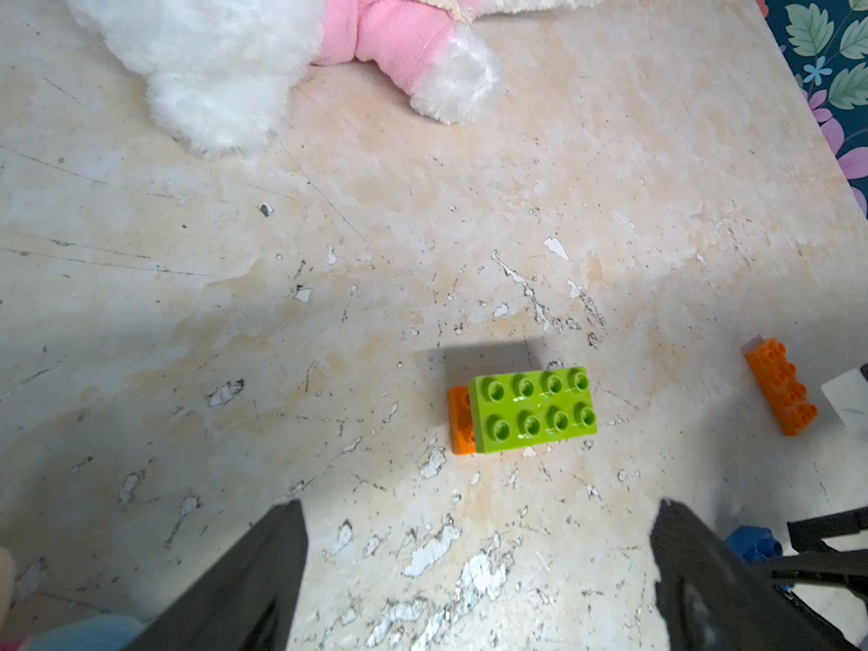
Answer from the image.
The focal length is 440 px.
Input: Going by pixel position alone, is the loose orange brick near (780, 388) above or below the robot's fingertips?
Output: Above
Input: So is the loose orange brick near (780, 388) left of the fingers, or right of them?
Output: Right
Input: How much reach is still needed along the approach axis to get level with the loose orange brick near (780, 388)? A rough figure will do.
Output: ~20cm
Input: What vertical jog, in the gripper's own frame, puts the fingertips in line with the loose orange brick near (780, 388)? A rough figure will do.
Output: Down by 14cm
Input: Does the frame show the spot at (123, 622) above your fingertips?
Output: No
